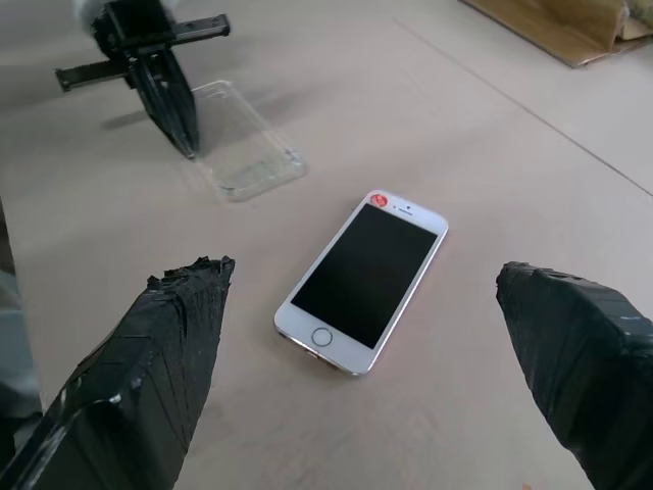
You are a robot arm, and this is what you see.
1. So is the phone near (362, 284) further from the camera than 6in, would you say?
Yes
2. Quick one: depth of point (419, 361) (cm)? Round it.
20cm
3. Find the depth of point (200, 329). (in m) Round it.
0.08m
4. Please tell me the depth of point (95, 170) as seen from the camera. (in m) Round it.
0.27m
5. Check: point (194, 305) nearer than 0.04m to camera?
No
